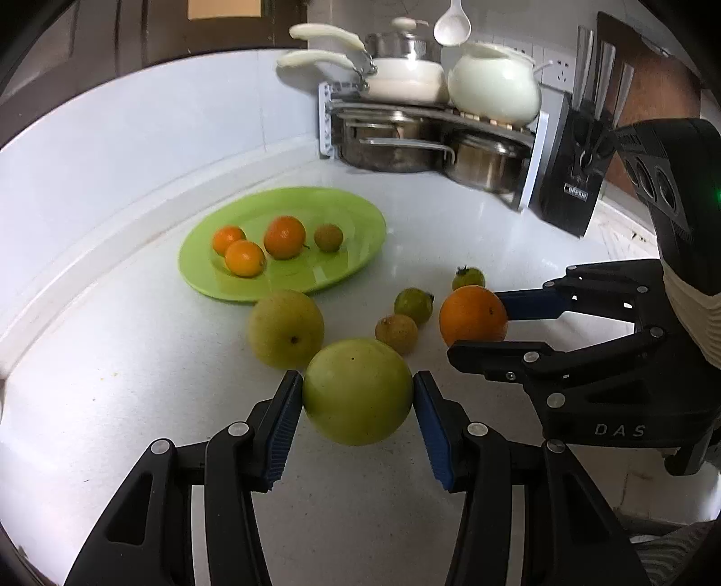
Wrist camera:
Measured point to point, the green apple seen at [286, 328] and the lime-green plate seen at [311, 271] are 3.7 inches apart.
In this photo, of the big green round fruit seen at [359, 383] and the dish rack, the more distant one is the dish rack.
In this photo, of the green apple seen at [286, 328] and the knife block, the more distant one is the knife block.
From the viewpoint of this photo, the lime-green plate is 9.3 inches away.
